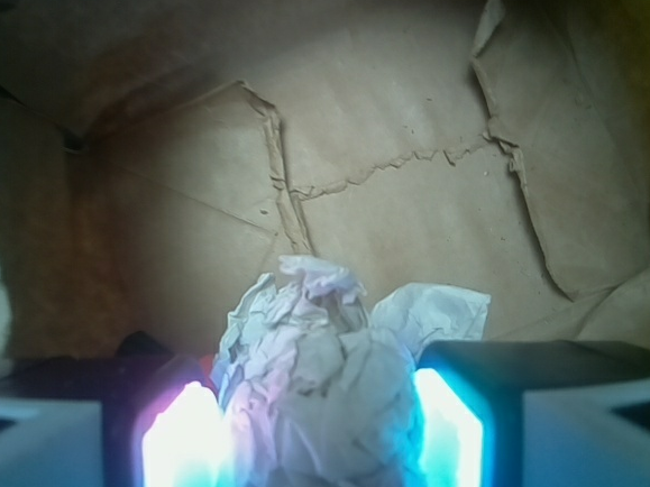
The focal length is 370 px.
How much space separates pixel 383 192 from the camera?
0.167 meters

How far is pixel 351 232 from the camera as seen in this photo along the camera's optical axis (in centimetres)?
16.5

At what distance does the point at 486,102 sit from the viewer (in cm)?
16.8

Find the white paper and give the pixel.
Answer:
(323,389)

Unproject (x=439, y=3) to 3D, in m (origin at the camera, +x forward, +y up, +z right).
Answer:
(0.168, 0.110, 0.053)

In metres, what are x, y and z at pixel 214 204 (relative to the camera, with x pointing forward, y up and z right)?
(0.165, 0.018, -0.050)

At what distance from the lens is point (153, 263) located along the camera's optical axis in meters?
0.163

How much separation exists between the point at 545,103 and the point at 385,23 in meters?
0.081

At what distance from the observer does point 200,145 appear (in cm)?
16.6

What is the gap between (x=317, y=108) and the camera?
16.6 cm

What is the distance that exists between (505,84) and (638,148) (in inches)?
2.61

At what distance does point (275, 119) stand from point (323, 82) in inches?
1.09

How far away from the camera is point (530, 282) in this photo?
6.57 inches

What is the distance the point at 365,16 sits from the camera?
0.546 ft

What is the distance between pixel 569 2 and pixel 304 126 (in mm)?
139
